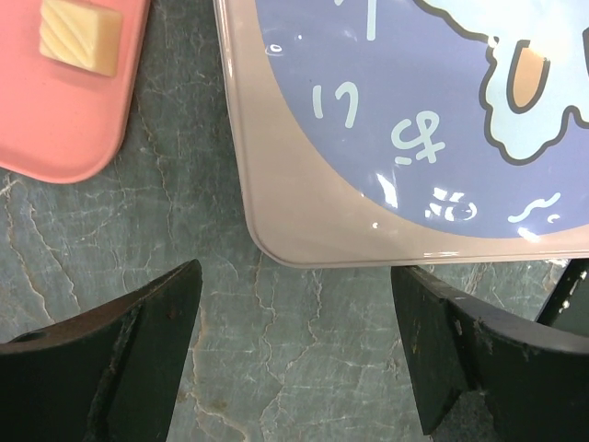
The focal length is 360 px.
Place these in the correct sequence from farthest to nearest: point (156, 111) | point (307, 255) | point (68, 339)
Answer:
point (156, 111)
point (307, 255)
point (68, 339)

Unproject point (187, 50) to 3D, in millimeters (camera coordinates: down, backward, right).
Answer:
(-78, -162, -51)

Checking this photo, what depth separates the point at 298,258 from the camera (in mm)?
118

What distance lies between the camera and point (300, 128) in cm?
10.3

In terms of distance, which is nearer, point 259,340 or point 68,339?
point 68,339

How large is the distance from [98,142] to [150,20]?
0.200 ft

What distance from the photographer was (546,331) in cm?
7.6

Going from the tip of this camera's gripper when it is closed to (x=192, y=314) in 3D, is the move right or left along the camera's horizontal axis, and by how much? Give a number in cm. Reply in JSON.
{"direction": "left", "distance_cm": 3.9}

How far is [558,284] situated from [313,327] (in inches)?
5.38

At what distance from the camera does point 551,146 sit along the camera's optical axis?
104mm

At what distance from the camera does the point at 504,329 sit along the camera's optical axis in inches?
3.00

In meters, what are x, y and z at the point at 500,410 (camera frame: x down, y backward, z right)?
(0.037, -0.070, 0.039)

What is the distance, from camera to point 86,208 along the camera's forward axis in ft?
0.621

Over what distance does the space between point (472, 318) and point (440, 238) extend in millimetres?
36

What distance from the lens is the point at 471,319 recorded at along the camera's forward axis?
84 millimetres

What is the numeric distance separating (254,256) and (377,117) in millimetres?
115

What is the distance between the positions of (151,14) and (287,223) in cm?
11.9

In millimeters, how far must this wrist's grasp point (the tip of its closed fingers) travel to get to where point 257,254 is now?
50

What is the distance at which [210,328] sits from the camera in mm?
212

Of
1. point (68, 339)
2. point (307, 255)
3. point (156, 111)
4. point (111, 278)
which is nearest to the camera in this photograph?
point (68, 339)

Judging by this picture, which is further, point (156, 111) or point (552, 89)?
point (156, 111)

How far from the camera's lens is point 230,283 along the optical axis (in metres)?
0.201

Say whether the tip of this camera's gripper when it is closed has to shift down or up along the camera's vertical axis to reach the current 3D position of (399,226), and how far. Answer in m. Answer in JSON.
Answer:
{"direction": "up", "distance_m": 0.017}

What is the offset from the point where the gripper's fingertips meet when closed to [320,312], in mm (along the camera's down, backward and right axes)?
(33, -56, 14)

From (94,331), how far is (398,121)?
92mm

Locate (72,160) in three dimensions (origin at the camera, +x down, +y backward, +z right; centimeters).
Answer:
(-3.0, -17.6, -11.2)

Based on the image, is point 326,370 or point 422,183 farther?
point 326,370
